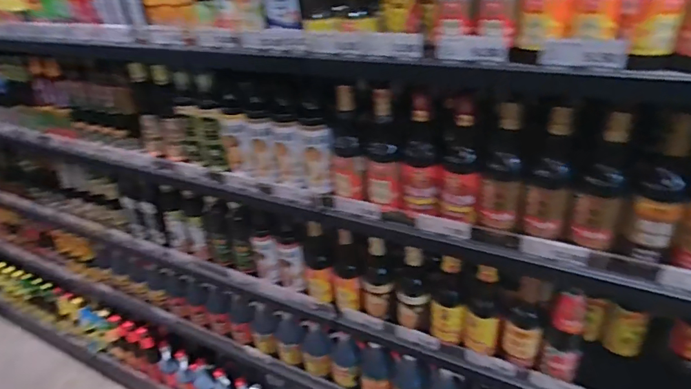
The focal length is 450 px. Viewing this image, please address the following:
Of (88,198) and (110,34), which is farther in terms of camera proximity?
(88,198)

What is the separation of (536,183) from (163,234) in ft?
3.20

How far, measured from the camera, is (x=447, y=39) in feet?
2.00

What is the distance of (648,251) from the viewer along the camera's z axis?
62.8 cm

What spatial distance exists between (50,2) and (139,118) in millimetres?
314

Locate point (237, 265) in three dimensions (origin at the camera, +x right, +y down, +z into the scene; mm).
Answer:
(-273, 181, 1131)

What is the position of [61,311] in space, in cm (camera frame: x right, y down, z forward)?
(-115.4, 47.5, 180.6)

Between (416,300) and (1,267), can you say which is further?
(1,267)

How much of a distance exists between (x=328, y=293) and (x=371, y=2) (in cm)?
62.9

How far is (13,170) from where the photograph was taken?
5.015ft

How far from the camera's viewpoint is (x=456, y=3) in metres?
0.59

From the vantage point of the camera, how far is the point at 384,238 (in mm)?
889

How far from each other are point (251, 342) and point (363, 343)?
14.89 inches

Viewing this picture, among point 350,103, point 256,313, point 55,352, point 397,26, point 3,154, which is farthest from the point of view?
point 55,352

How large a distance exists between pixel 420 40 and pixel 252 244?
2.094ft

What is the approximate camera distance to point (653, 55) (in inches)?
20.17

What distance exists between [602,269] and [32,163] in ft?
5.11

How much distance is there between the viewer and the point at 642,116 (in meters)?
0.61

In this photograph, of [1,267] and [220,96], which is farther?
[1,267]

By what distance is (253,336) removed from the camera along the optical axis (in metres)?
1.27

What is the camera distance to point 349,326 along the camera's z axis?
103.5 centimetres

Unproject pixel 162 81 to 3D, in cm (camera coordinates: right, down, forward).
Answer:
(-39.2, -24.3, 95.3)

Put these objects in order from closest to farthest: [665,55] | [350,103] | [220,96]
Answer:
[665,55]
[350,103]
[220,96]
